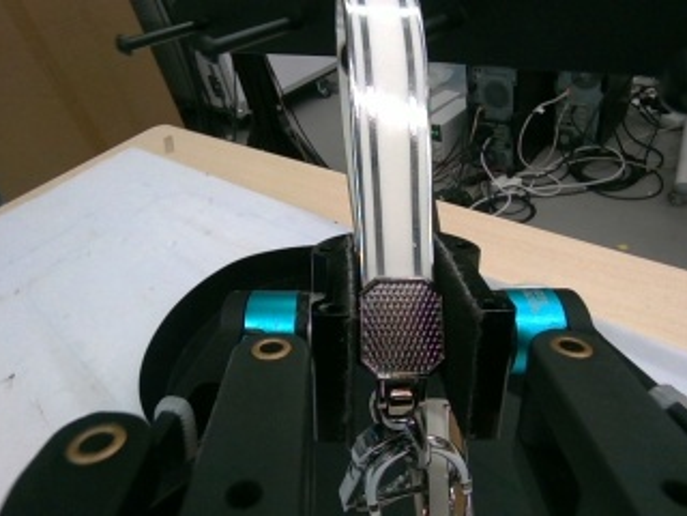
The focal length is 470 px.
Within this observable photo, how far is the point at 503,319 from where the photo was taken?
7.1 centimetres

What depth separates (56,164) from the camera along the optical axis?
5.847 feet

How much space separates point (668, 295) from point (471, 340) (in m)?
0.280

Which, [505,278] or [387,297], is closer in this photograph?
[387,297]

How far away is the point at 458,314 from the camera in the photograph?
8.0 cm

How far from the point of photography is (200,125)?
2175 mm

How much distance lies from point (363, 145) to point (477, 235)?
30.3 centimetres

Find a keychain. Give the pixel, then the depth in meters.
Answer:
[402, 323], 0.086 meters

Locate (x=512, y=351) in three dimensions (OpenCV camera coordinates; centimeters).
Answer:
(2.6, 1.5, 7.3)

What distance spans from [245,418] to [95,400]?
0.948 feet

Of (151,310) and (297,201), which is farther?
(297,201)

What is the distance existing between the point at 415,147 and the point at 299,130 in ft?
5.168

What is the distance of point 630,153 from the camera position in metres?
1.552

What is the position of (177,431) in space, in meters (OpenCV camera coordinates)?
(-0.022, 0.023, 0.062)

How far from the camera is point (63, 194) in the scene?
1.830 ft

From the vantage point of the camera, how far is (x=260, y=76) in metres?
1.382

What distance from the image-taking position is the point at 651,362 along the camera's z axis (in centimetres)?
24.8

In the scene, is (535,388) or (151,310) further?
(151,310)
